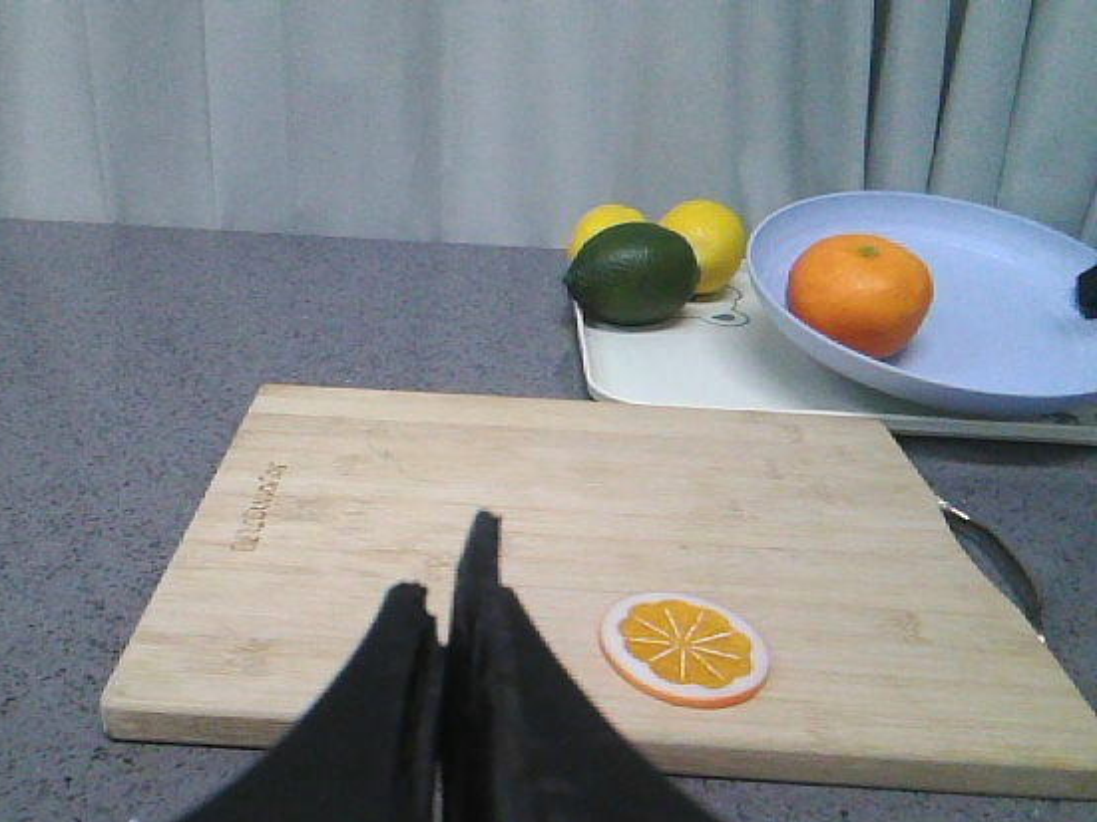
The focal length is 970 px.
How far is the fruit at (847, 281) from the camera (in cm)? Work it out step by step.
True size ≈ 7.8 cm
Opposite edges: (798, 257), (923, 320)
Size in pixels = sqrt((923 - 798)^2 + (320 - 257)^2) = 140 px
Distance from the camera = focal length * true size / size in pixels = 970 * 7.8 / 140 = 54.0 cm
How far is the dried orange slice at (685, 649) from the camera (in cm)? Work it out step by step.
True size ≈ 5.7 cm
Opposite edges: (604, 619), (765, 679)
Size in pixels = sqrt((765 - 604)^2 + (679 - 619)^2) = 172 px
Distance from the camera = focal length * true size / size in pixels = 970 * 5.7 / 172 = 32.1 cm
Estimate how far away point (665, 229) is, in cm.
64.0
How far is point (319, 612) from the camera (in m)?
0.358
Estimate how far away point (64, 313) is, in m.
0.644
